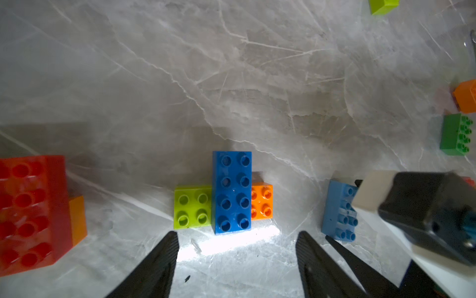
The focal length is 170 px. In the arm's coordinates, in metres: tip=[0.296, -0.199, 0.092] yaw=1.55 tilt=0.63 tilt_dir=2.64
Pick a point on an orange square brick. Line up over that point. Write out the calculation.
Orange square brick: pixel (261, 201)
Spot straight below the gripper: (220, 218)
Gap right in the picture ≈ 0.046 m
Gap up in the picture ≈ 0.005 m
Picture right, in the arm's axes = (cos(yaw), sin(yaw)) = (cos(1.55), sin(1.55)) = (0.021, 1.000)
Picture up, in the arm's axes = (-sin(yaw), cos(yaw)) = (-1.000, 0.021)
Move = gap right × picture right + gap up × picture up = 0.046 × (0.021, 1.000) + 0.005 × (-1.000, 0.021) = (-0.004, 0.046) m
New position = tip + move = (0.296, -0.199) + (-0.004, 0.046) = (0.292, -0.153) m
Distance to move = √((-0.004)² + 0.046²) = 0.046 m
Lined up before the move (within 0.02 m)? 0.046 ≥ 0.02, so no
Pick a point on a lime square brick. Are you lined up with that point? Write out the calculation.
Lime square brick: pixel (192, 206)
Spot straight below the gripper: (220, 218)
Gap right in the picture ≈ -0.021 m
Gap up in the picture ≈ 0.006 m
Picture right, in the arm's axes = (cos(yaw), sin(yaw)) = (cos(1.55), sin(1.55)) = (0.021, 1.000)
Picture up, in the arm's axes = (-sin(yaw), cos(yaw)) = (-1.000, 0.021)
Move = gap right × picture right + gap up × picture up = -0.021 × (0.021, 1.000) + 0.006 × (-1.000, 0.021) = (-0.006, -0.021) m
New position = tip + move = (0.296, -0.199) + (-0.006, -0.021) = (0.290, -0.220) m
Distance to move = √((-0.006)² + (-0.021)²) = 0.022 m
Lined up (within 0.02 m)? 0.022 ≥ 0.02, so no
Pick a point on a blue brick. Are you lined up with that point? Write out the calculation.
Blue brick: pixel (232, 192)
Spot straight below the gripper: (220, 218)
Gap right in the picture ≈ 0.010 m
Gap up in the picture ≈ 0.018 m
Picture right, in the arm's axes = (cos(yaw), sin(yaw)) = (cos(1.55), sin(1.55)) = (0.021, 1.000)
Picture up, in the arm's axes = (-sin(yaw), cos(yaw)) = (-1.000, 0.021)
Move = gap right × picture right + gap up × picture up = 0.010 × (0.021, 1.000) + 0.018 × (-1.000, 0.021) = (-0.018, 0.010) m
New position = tip + move = (0.296, -0.199) + (-0.018, 0.010) = (0.278, -0.189) m
Distance to move = √((-0.018)² + 0.010²) = 0.021 m
Lined up (within 0.02 m)? 0.021 ≥ 0.02, so no
